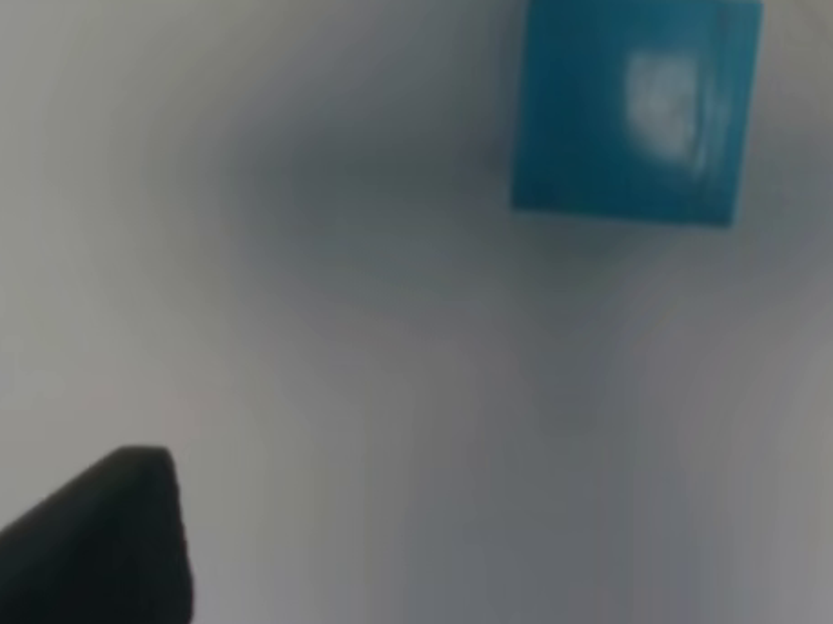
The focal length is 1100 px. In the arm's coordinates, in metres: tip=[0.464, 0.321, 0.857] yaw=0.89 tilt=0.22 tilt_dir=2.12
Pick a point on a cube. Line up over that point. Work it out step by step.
Cube: at (636, 100)
Going straight down, the gripper lands at: (551, 248)
Gap right in the picture ≈ 0.013 m
Gap up in the picture ≈ 0.035 m
Picture right, in the arm's axes = (cos(yaw), sin(yaw)) = (cos(0.89), sin(0.89)) = (0.629, 0.777)
Picture up, in the arm's axes = (-sin(yaw), cos(yaw)) = (-0.777, 0.629)
Move = gap right × picture right + gap up × picture up = 0.013 × (0.629, 0.777) + 0.035 × (-0.777, 0.629) = (-0.019, 0.032) m
Goal = tip + move = (0.464, 0.321) + (-0.019, 0.032) = (0.445, 0.353) m
Distance to move = √((-0.019)² + 0.032²) = 0.037 m
Lined up before moving (within 0.02 m)? 0.037 ≥ 0.02, so no
